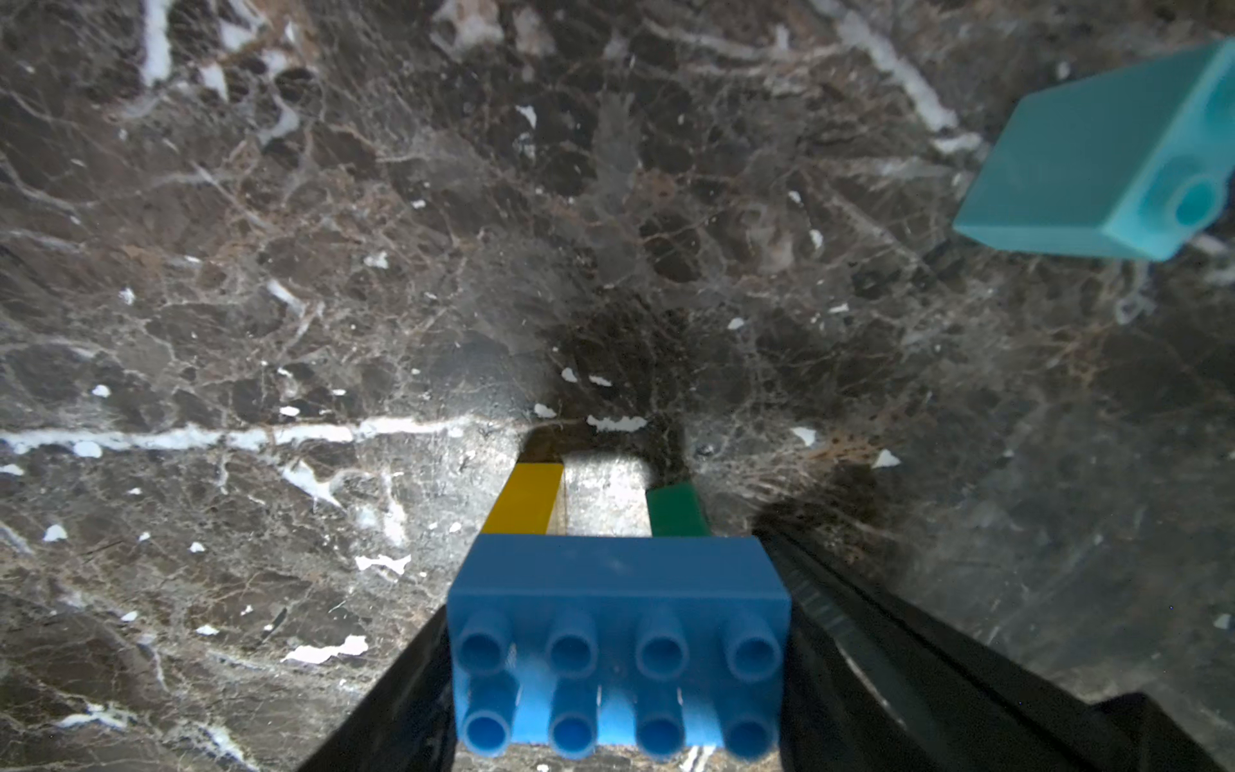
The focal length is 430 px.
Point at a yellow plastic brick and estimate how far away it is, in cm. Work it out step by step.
Location: (525, 502)
Edge pixels: (501, 492), (554, 507)
Size in the image = sqrt((554 - 501)^2 + (507 - 492)^2) = 55 px
Physical size ≈ 1.6 cm
Distance = focal length * physical size / size in the image = 430 * 1.6 / 55 = 12.5 cm
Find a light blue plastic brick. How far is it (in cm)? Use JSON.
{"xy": [1095, 160], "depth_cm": 8.6}
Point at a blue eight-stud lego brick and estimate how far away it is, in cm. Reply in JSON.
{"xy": [619, 588], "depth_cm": 8.0}
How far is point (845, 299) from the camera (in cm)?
12.2
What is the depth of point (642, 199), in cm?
11.4
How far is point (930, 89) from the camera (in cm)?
10.7
